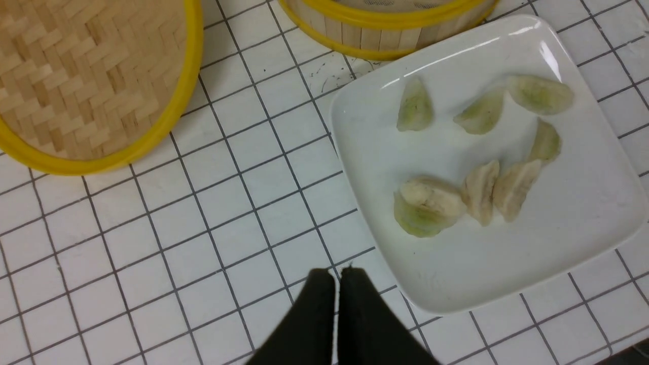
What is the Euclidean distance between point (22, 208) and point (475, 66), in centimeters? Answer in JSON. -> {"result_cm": 46.2}
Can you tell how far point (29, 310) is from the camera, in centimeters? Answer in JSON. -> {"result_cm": 43.0}
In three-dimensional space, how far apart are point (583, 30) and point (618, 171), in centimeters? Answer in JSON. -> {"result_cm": 14.6}
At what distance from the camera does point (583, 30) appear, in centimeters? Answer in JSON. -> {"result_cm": 45.3}
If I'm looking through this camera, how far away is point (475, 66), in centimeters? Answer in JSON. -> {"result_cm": 44.2}
